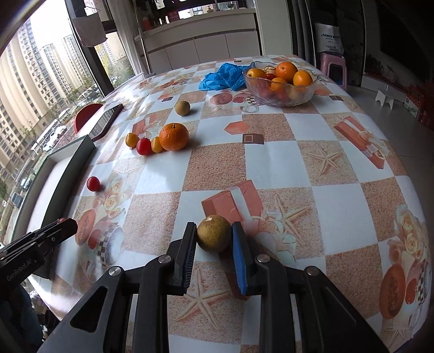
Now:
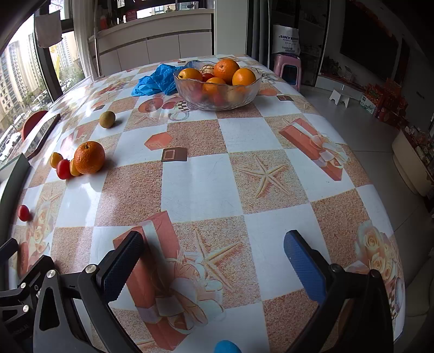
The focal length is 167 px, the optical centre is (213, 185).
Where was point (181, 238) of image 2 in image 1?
[264, 201]
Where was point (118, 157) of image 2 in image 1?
[201, 138]
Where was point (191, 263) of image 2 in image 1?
[272, 220]
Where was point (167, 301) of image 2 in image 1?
hidden
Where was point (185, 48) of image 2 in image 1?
[233, 47]
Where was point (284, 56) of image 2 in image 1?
[329, 55]
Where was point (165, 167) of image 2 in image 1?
[246, 148]
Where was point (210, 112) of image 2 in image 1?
[277, 107]
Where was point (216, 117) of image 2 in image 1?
[282, 112]
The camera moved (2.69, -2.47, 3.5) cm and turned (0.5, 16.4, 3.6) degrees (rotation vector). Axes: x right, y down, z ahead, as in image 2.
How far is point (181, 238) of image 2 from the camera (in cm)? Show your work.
Match in image 1: (264, 201)
Lens distortion: small
With the camera's turn undone = (264, 201) rotated by (-0.5, -16.4, -3.6) degrees = (216, 200)
Disparity in y = 200 - 238 = -38 px
Pixels from centre = 200 - 185 = 15 px
Depth = (focal length × move down - pixels from centre × move ahead) / disparity = (167 × (-2.47) - 15 × 3.5) / (-38) = (-412.49 - 52.5) / (-38) = -464.99 / (-38) = 12.2 cm
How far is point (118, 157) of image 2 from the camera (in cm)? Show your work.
Match in image 1: (201, 138)
Lens distortion: too large to triangulate
Depth by eye ≈ 16.4 cm
